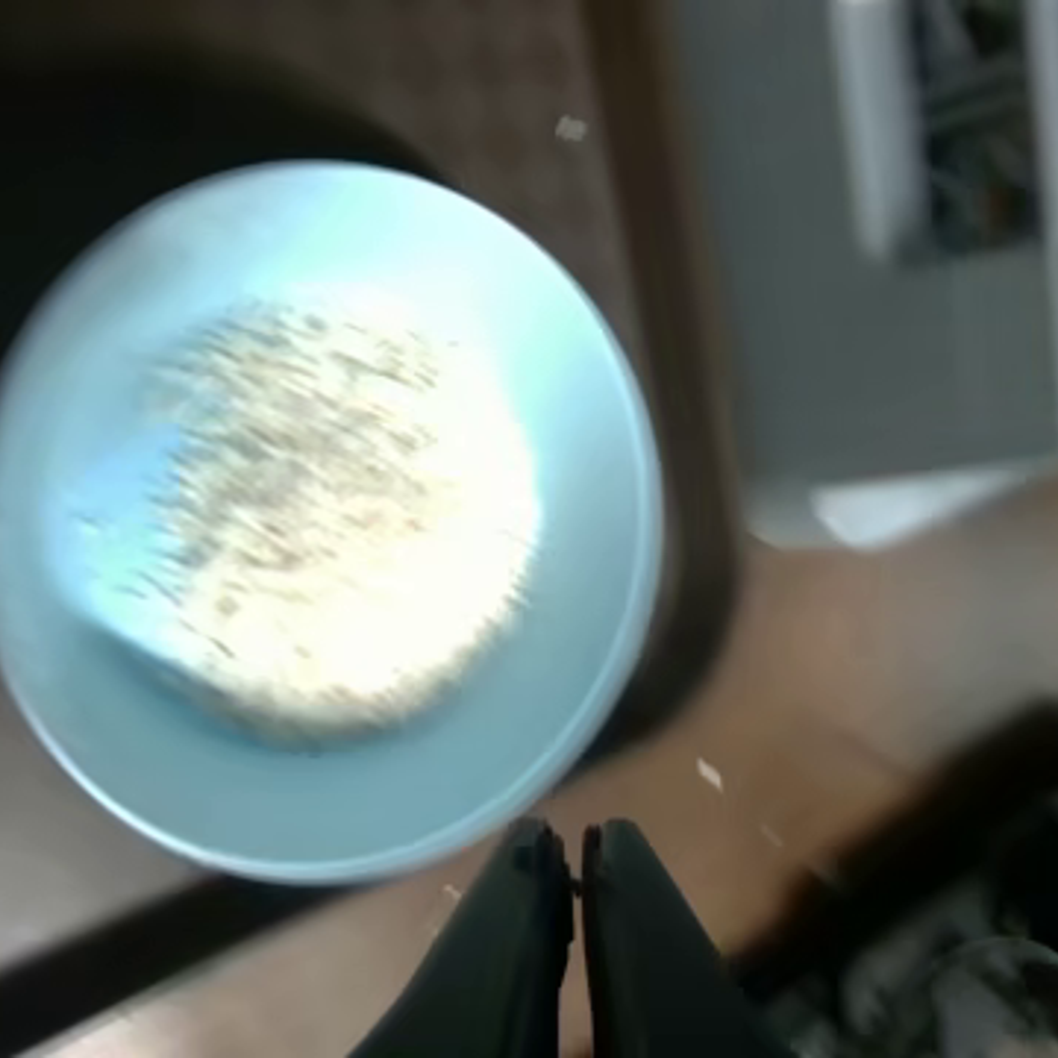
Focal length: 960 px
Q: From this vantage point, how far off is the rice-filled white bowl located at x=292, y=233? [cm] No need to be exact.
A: 17 centimetres
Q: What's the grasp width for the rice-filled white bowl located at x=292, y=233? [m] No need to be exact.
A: 0.12 metres
